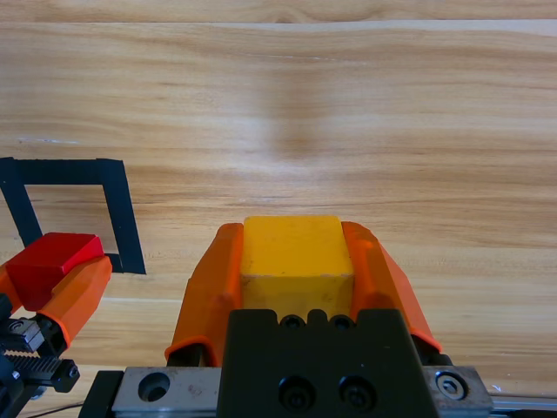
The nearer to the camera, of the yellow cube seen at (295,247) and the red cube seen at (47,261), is the yellow cube.
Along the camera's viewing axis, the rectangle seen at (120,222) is 27 cm out.
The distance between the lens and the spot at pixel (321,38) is 21 cm.
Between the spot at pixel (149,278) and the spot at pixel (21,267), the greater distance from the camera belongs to the spot at pixel (149,278).
